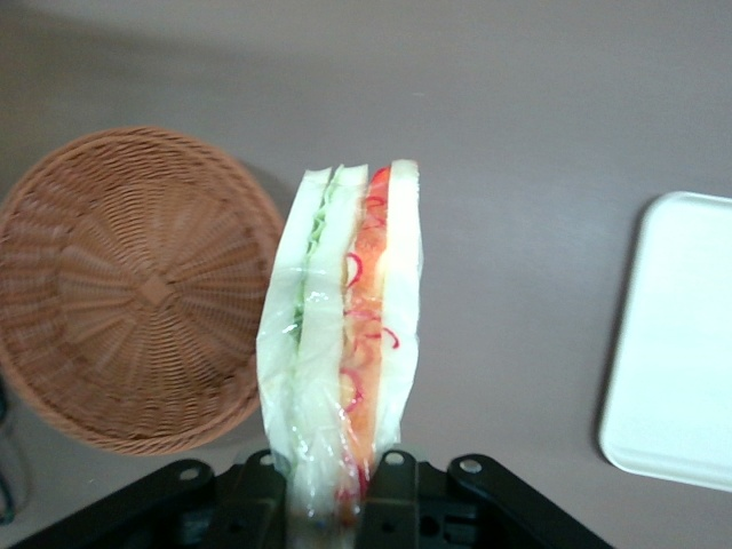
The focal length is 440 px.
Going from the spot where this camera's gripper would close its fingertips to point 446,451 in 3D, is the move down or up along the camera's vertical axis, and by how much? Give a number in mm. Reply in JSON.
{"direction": "down", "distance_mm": 117}

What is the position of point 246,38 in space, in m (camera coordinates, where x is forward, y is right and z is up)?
(0.427, -0.119, 0.234)

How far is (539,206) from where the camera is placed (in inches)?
16.48

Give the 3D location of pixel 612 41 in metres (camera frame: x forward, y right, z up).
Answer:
(0.406, 0.224, 0.220)

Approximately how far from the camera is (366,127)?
424 millimetres

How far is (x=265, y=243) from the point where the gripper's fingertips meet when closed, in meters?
0.262

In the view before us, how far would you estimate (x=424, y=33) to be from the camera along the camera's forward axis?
0.416m

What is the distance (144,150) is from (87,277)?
144 millimetres

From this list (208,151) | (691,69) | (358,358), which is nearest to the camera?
(358,358)

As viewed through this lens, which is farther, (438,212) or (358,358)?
(438,212)

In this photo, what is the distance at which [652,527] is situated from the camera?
1.407ft

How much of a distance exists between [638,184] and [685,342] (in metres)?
0.155

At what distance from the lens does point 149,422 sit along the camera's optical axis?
416 mm

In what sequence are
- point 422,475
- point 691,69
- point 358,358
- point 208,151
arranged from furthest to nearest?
point 691,69 > point 208,151 > point 358,358 > point 422,475

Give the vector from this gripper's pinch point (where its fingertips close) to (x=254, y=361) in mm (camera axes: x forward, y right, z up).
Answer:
(254, -96, -24)

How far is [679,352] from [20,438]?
67.0 cm

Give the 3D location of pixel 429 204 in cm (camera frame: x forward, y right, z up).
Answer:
(42.5, 5.8, 7.3)

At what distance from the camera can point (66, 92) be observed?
44.0 centimetres

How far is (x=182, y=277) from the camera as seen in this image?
1.389 feet

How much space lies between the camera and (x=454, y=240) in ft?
1.396

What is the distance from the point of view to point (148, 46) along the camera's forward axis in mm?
433

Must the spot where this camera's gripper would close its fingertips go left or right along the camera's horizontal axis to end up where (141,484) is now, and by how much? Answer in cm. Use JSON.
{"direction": "left", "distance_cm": 4.2}

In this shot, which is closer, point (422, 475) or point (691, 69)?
point (422, 475)

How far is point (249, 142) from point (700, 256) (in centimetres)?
43.9

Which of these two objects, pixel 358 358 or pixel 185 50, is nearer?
pixel 358 358

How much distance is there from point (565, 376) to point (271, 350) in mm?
370

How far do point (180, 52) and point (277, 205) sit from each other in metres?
0.178
